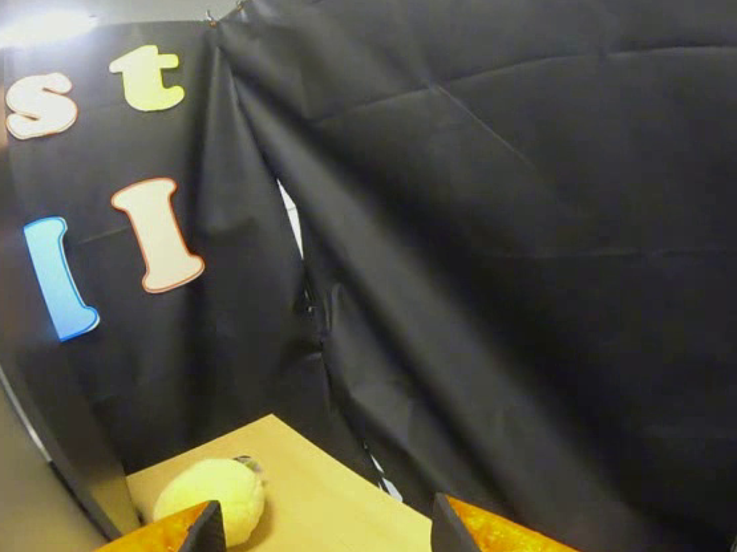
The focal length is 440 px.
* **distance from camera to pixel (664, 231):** 51.4 cm.
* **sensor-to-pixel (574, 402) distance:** 68.2 cm.
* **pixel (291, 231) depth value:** 111.9 cm.
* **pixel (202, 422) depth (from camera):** 96.4 cm.
